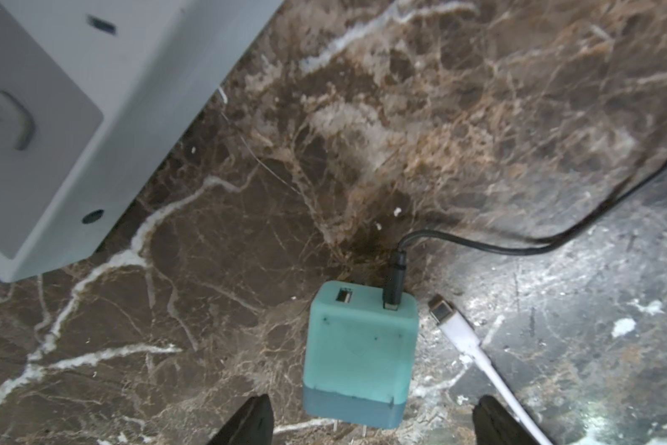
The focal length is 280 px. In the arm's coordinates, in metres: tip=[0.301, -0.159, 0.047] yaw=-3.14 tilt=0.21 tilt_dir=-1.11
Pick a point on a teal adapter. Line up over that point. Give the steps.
Teal adapter: at (360, 353)
Going straight down, the gripper lands at: (373, 387)
Error right in the image ≈ -0.005 m
Error up in the image ≈ 0.012 m
Image right, in the arm's axes = (cos(yaw), sin(yaw)) = (cos(-3.14), sin(-3.14)) = (-1.000, -0.002)
Image up, in the arm's axes = (-sin(yaw), cos(yaw)) = (0.002, -1.000)
Move = error right × image right + error up × image up = -0.005 × (-1.000, -0.002) + 0.012 × (0.002, -1.000) = (0.005, -0.012) m
Goal = tip + move = (0.301, -0.159) + (0.005, -0.012) = (0.306, -0.171) m
Length of the move = √(0.005² + (-0.012)²) = 0.013 m
Lined up already (within 0.02 m)? 0.013 < 0.02, so yes
